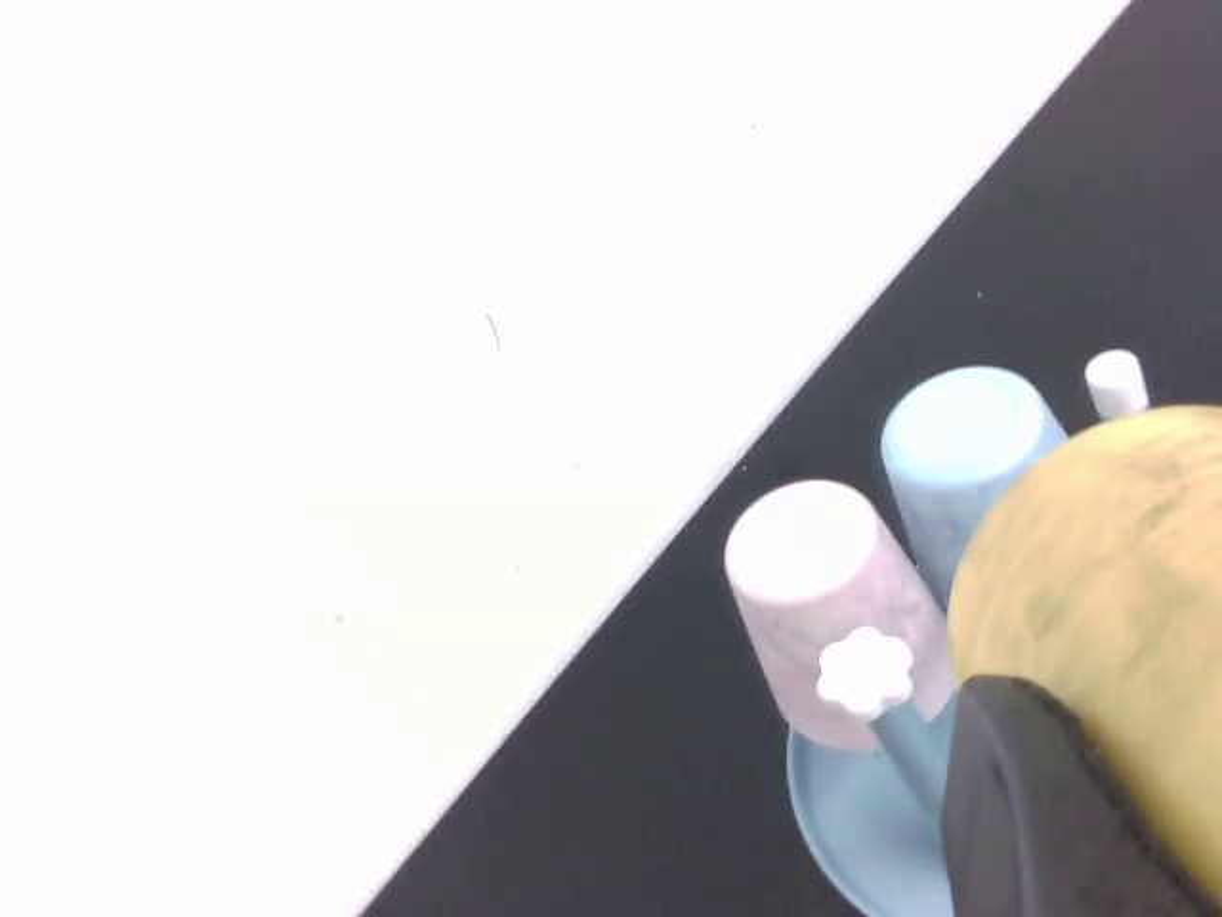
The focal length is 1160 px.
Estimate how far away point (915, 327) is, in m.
0.747
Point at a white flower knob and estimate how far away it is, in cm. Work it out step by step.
Location: (867, 667)
Opposite edges: (862, 721), (868, 627)
Span in pixels = sqrt((868 - 862)^2 + (721 - 627)^2) = 94 px
Actual span ≈ 3.2 cm
Depth = focal length * actual span / span in pixels = 1160 * 3.2 / 94 = 39.5 cm
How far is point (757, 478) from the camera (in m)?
0.715
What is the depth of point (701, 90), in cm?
62.1
